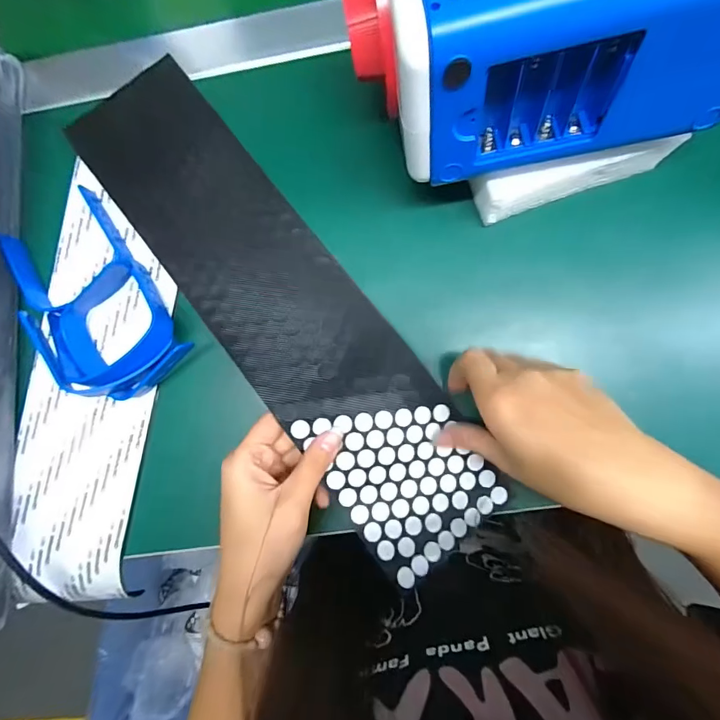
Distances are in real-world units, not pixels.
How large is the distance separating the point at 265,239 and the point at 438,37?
0.175 m

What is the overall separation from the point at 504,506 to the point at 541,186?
0.696 ft

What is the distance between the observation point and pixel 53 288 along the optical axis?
314 millimetres

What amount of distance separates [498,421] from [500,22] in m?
0.180

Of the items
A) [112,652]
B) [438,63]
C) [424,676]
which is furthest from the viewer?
[112,652]

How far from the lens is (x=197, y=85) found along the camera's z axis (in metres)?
0.309

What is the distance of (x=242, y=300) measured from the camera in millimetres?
288

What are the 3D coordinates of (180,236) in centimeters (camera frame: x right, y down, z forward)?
(-13.1, -9.0, 30.1)

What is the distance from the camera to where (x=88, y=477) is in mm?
305

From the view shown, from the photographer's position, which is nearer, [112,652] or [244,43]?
[244,43]

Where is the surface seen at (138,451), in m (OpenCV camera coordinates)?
(-0.164, 0.068, 0.304)

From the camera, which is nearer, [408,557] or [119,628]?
[408,557]

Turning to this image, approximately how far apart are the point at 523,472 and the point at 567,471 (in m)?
0.023

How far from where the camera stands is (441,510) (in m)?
0.274

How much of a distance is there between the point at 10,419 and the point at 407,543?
0.301 m

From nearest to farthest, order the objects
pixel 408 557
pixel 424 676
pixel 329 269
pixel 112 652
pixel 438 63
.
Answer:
pixel 438 63, pixel 424 676, pixel 408 557, pixel 329 269, pixel 112 652

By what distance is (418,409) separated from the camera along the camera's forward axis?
0.278m

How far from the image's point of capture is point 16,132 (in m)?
0.315

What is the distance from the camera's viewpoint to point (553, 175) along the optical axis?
0.846 ft

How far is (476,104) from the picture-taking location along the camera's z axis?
19.8 cm

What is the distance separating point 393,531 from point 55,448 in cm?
25.5

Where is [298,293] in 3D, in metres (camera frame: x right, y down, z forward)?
(-0.044, -0.047, 0.293)

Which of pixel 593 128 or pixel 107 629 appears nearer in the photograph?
pixel 593 128
